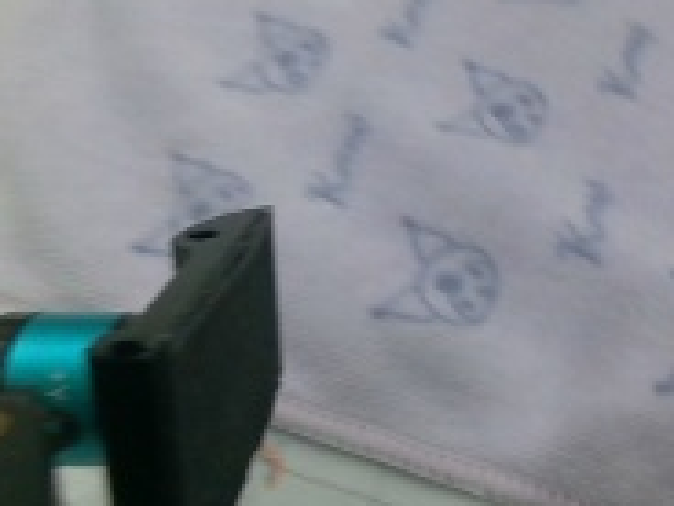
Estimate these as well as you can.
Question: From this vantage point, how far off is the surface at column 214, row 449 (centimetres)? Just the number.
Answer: 8

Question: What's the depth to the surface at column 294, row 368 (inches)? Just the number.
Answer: 7

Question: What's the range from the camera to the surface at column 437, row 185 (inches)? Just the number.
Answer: 8

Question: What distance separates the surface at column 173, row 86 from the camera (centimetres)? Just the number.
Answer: 22

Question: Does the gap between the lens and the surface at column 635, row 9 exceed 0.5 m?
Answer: no

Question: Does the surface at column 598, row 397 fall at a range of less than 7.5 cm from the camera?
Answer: no

